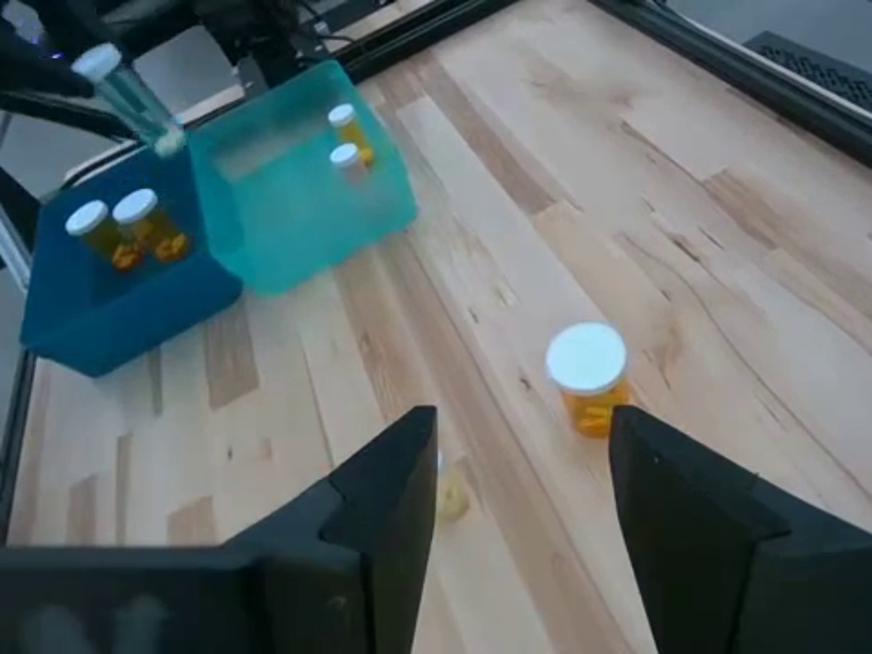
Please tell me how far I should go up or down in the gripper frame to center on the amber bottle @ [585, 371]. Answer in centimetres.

Down by 8.0 centimetres.

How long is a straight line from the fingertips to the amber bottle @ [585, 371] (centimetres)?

22.9 centimetres.

